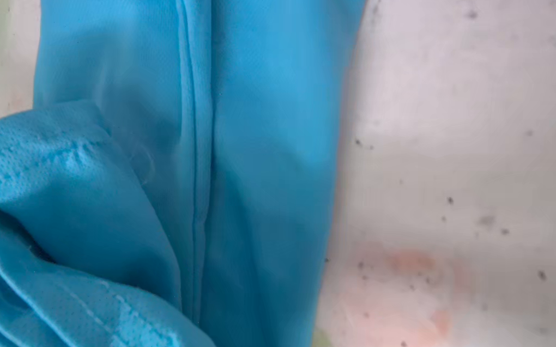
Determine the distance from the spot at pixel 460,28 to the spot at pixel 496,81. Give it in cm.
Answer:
1.8
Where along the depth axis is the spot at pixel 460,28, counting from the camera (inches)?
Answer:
5.0
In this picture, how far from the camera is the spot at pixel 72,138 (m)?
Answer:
0.105
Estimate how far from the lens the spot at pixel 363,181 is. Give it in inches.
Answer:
5.4
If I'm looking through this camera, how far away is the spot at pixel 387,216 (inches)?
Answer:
5.3
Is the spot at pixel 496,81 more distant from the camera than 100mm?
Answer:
yes
